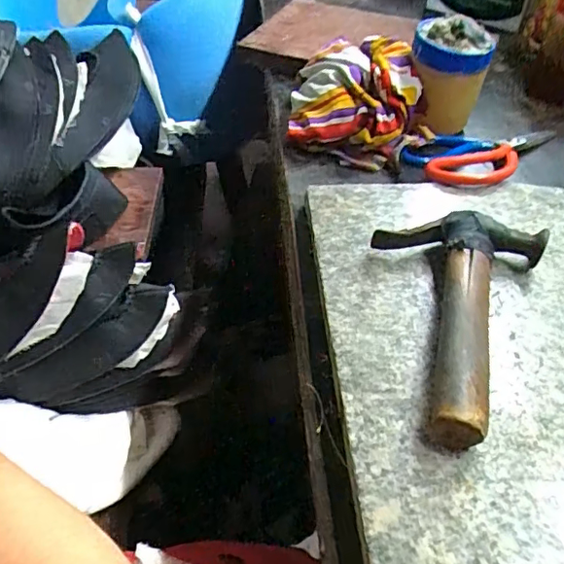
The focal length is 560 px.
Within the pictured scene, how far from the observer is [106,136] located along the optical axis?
0.71 metres

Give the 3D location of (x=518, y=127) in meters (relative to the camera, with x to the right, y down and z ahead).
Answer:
(0.249, -0.162, 0.585)

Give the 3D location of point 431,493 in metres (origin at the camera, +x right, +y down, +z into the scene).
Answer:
(0.078, 0.110, 0.289)

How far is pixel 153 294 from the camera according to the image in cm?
57.3

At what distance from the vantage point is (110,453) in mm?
577

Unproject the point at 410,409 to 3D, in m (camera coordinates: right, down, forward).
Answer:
(0.075, 0.075, 0.324)

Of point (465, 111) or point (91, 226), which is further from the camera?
point (91, 226)

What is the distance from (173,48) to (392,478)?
828 millimetres

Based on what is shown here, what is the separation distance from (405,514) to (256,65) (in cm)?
58.8

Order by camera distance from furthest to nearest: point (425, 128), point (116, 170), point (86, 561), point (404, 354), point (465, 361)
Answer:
point (116, 170) → point (425, 128) → point (404, 354) → point (465, 361) → point (86, 561)

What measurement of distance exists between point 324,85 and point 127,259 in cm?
26.8

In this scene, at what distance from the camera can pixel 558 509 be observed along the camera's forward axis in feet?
0.94

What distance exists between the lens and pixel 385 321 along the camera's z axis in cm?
36.9

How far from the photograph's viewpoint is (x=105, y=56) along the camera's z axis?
77.0 cm

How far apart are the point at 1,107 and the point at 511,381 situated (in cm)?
60.7

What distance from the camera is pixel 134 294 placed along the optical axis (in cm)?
57.3

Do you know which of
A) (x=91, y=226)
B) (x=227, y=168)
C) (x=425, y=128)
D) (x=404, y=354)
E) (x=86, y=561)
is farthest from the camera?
(x=227, y=168)

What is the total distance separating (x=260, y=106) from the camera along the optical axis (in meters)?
0.82

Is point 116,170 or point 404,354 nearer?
point 404,354

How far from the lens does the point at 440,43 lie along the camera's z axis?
512mm

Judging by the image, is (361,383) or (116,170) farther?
(116,170)

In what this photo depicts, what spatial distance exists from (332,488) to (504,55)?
62.9 centimetres

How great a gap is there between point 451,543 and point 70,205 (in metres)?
0.54
